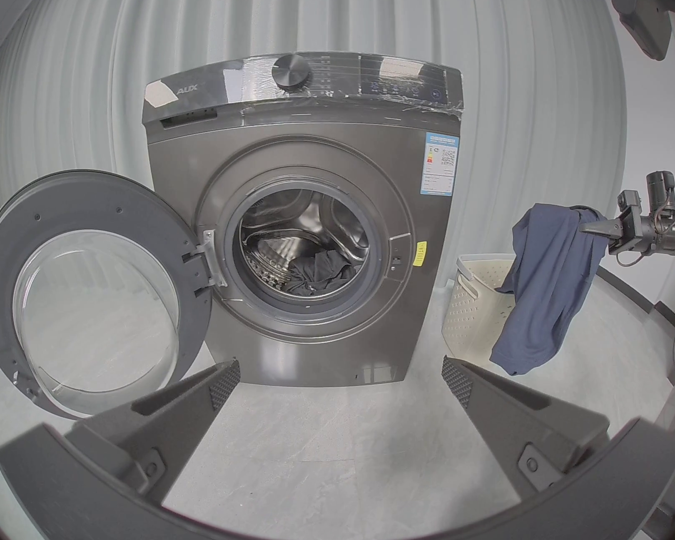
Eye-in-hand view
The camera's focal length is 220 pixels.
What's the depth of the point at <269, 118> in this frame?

288 millimeters

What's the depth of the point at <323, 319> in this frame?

501 millimeters

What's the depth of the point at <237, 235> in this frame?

433 millimeters

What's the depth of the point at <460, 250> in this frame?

1081 millimeters

